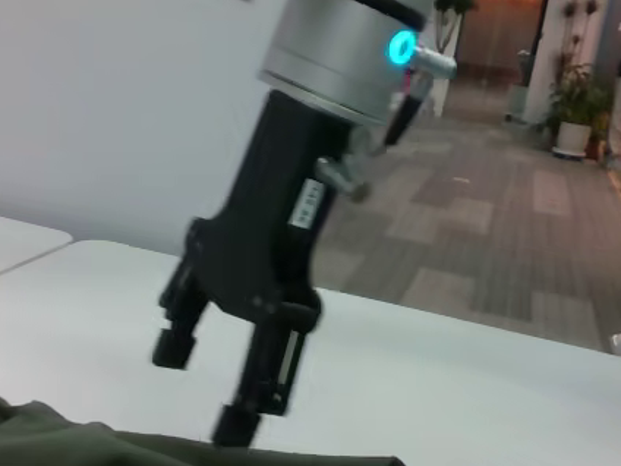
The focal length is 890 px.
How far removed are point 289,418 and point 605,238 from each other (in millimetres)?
4030

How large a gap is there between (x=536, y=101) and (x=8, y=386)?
265.36 inches

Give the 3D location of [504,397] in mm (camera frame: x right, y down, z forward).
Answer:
(146, 125, 681)

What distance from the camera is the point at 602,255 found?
158.17 inches

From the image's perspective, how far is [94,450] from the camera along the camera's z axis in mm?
446

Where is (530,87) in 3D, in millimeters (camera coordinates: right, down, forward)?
(1657, -1097, 6940)

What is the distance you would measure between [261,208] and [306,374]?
1.033 feet

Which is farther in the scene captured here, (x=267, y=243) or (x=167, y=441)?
(x=167, y=441)

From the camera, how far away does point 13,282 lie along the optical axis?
75.9cm

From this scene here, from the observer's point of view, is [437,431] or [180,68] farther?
[180,68]

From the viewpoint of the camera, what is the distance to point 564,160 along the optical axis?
6.663m

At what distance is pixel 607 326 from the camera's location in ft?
9.969

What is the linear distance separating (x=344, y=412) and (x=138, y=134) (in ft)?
1.413

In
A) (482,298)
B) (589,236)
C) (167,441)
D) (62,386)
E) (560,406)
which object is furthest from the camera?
(589,236)

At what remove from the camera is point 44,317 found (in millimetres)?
692

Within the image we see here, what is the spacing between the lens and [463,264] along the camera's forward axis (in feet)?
11.687

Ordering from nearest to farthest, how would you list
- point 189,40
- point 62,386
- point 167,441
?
point 167,441 → point 62,386 → point 189,40

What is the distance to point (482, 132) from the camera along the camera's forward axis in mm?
7085

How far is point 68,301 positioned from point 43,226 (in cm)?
25.1

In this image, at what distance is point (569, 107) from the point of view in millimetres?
6849

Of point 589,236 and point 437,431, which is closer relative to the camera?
point 437,431

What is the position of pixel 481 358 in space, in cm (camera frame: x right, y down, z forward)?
(14.2, 10.5, 75.4)

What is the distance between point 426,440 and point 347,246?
9.794 ft
